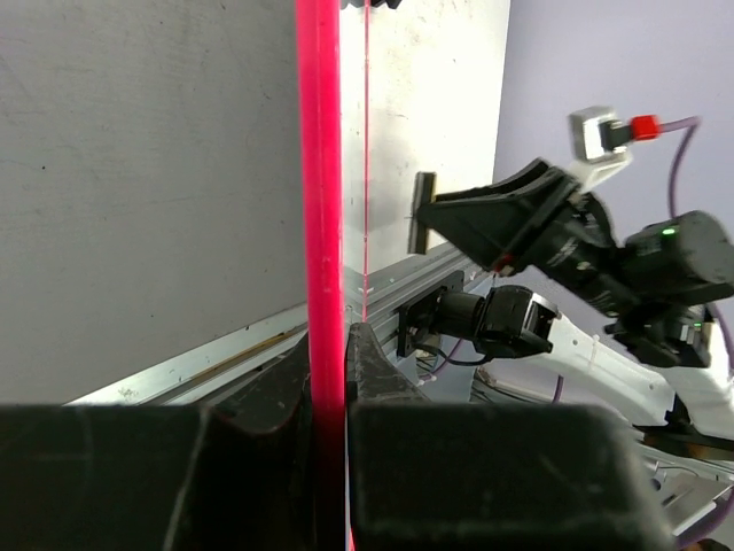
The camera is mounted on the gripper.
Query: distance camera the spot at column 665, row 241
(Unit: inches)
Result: 12.9in or so.
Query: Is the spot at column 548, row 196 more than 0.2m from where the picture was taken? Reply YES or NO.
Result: YES.
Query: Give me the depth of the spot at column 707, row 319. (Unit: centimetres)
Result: Around 41.6cm.
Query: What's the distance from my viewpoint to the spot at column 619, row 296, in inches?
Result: Looks like 15.0in.
